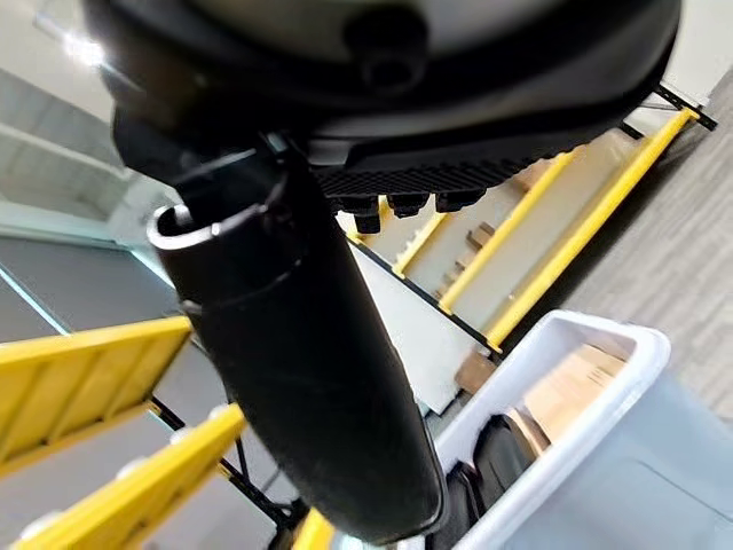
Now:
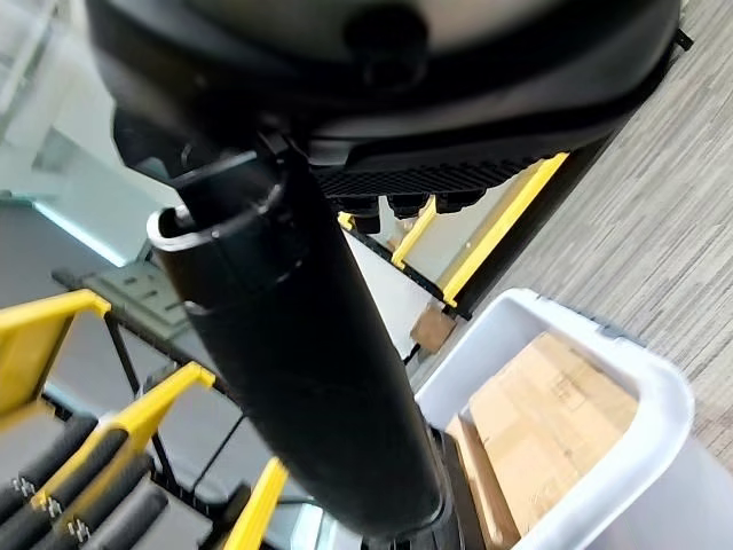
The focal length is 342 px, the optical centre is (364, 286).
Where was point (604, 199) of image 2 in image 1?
[638, 255]
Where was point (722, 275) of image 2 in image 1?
out of view
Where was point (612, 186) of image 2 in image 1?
[645, 244]
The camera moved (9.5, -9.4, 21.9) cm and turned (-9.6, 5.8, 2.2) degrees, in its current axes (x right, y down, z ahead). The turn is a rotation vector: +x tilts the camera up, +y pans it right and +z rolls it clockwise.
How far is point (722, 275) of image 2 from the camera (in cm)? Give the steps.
Same point in image 1: out of view, so can't triangulate
Estimated depth ≈ 74.4 cm
